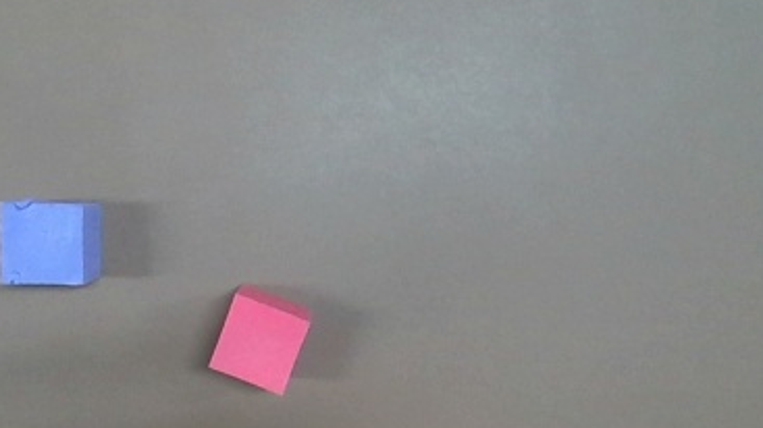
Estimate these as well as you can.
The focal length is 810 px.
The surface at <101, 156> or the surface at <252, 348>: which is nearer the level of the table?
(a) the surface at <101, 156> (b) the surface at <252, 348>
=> (a)
